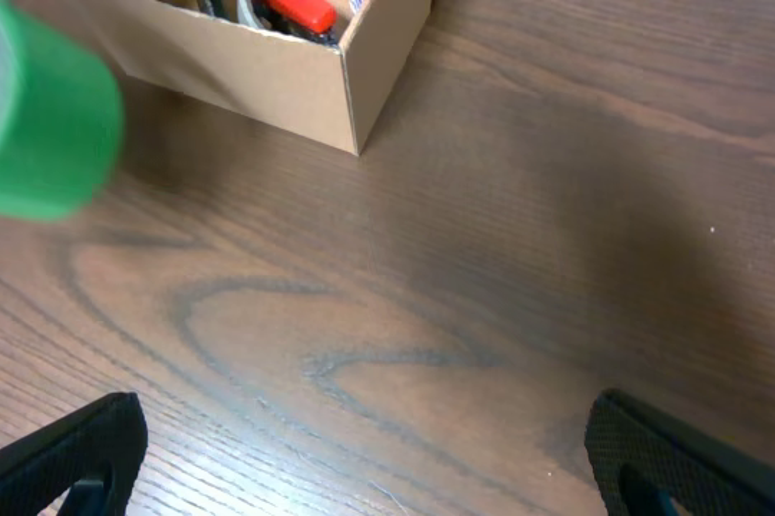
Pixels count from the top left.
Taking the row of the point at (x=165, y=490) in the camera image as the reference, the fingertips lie above it.
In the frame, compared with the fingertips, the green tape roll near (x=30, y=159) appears higher.
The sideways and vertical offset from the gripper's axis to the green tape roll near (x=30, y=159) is 134 millimeters left and 29 millimeters up.
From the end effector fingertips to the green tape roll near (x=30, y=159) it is 177 millimeters.
